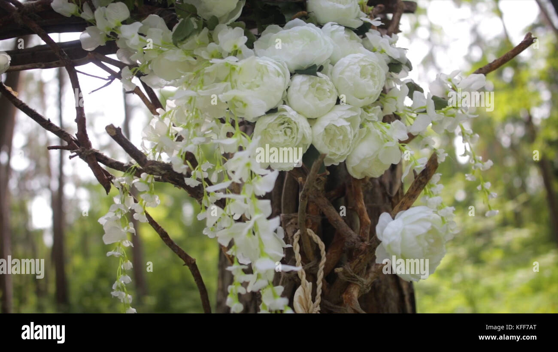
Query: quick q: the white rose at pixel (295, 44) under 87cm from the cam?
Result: Yep.
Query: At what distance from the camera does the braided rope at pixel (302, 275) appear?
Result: About 70.7cm.
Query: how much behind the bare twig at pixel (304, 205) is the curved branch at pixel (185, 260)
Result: 11.3cm.
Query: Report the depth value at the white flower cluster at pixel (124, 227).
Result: Estimated at 73.4cm.
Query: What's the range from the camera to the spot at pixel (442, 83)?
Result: I'd say 74.2cm.
